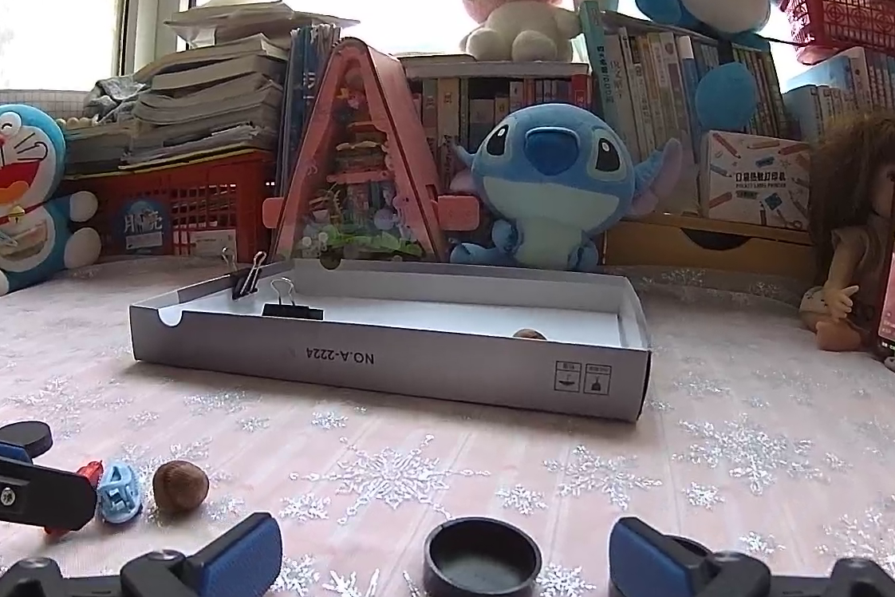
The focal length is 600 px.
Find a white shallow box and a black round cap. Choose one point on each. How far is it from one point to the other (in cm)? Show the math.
White shallow box: at (366, 348), depth ≈ 29.6 cm
Black round cap: at (481, 571), depth ≈ 16.8 cm
Gap in the image plane ≈ 8.8 cm
Depth gap = 29.6 - 16.8 = 12.8 cm
Total distance = √(gap in the image plane² + depth gap²) = √(8.8² + 12.8²) = 15.5 cm
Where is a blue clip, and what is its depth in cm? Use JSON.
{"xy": [118, 488], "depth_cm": 18.1}
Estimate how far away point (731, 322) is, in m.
0.48
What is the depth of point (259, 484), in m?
0.21
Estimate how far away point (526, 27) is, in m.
0.62
